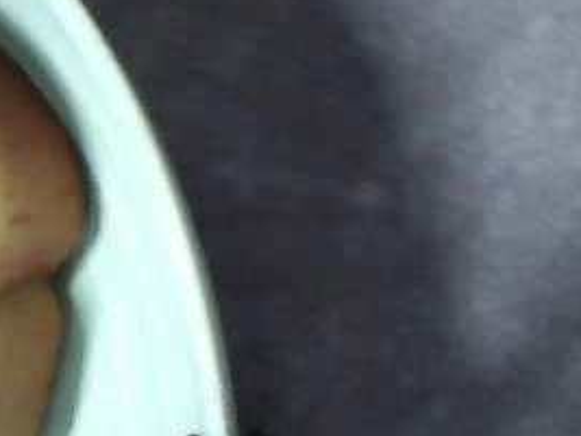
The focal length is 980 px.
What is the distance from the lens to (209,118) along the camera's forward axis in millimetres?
151

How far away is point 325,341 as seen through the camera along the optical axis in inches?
5.64

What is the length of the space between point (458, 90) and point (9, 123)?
0.210 ft

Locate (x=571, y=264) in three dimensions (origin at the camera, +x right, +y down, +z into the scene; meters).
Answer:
(0.037, 0.006, 0.134)

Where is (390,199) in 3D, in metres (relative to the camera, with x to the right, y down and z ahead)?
(0.014, -0.003, 0.142)

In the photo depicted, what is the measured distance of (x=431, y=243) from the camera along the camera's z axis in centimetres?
13.9

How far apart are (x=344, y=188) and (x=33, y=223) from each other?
1.79 inches

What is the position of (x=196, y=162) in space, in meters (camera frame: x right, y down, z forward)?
(-0.014, -0.009, 0.151)

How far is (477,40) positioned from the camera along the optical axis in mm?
140

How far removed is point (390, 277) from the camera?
0.141m

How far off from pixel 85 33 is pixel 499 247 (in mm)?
62

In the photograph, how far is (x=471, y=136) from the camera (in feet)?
0.455

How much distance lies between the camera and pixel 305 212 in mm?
145

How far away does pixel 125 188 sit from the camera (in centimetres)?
14.0

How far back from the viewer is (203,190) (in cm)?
15.0

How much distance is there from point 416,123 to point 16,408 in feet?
0.237

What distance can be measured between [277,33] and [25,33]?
38mm

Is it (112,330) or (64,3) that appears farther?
(112,330)

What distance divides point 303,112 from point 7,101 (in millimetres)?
44
